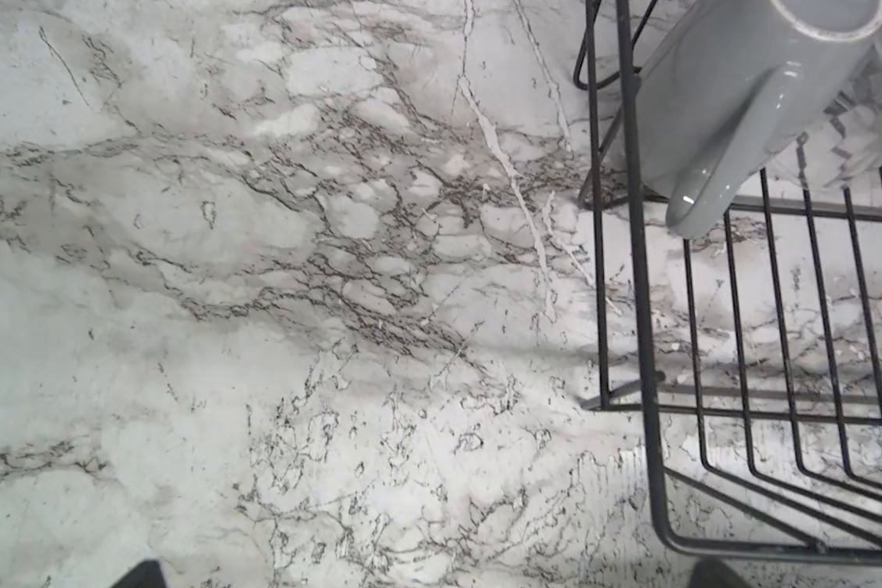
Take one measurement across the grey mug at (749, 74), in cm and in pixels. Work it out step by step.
True size ~ 6.8 cm
Endpoints: (686, 14), (805, 127)
Size in the image = sqrt((805 - 686)**2 + (127 - 14)**2) = 164 px
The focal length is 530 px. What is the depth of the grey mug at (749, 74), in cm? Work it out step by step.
Distance from the camera = focal length * true size / size in the image = 530 * 6.8 / 164 = 22.0 cm
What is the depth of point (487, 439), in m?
0.273
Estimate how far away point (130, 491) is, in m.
0.253
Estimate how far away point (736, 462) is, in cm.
27.9
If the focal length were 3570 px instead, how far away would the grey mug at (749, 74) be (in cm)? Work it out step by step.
Distance from the camera = focal length * true size / size in the image = 3570 * 6.8 / 164 = 148.0 cm
